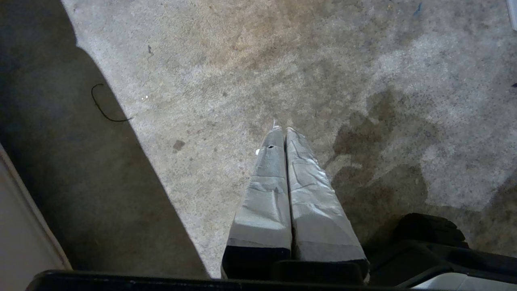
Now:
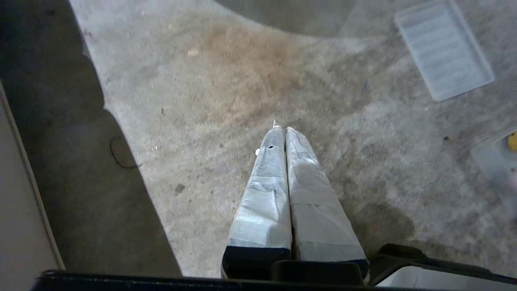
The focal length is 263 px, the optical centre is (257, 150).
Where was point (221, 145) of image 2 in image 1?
[224, 94]
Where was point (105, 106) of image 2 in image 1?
[78, 43]
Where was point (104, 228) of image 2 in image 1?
[100, 187]
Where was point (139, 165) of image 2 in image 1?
[130, 118]
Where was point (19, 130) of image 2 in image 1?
out of view
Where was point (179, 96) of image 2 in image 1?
[169, 28]
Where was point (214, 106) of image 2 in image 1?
[214, 42]
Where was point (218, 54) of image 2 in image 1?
out of view
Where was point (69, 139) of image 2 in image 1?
[44, 86]
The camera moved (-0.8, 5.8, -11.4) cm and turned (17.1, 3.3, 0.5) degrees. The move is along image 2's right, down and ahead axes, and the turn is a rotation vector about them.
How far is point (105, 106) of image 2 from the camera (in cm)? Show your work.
Match in image 1: (78, 43)
Lens distortion: small
Corrected for the turn = (78, 43) rotated by (-17.1, -3.3, -0.5) degrees = (68, 126)
Shift in x = 68 - 105 = -37 px
Pixels from centre = 68 - 257 = -189 px
Depth = (focal length * move right - pixels from centre * move ahead) / shift = (263 * (-0.8) - (-189) * (-11.4)) / (-37) = (-210.4 - 2154.6) / (-37) = -2365 / (-37) = 63.9 cm
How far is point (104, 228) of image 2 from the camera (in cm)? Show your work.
Match in image 1: (100, 187)
Lens distortion: small
Corrected for the turn = (100, 187) rotated by (-17.1, -3.3, -0.5) degrees = (63, 278)
Shift in y = 278 - 228 = 50 px
Pixels from centre = 278 - 150 = 128 px
Depth = (focal length * move down - pixels from centre * move ahead) / shift = (263 * 5.8 - 128 * (-11.4)) / 50 = (1525.4 - (-1459.2)) / 50 = 2984.6 / 50 = 59.7 cm
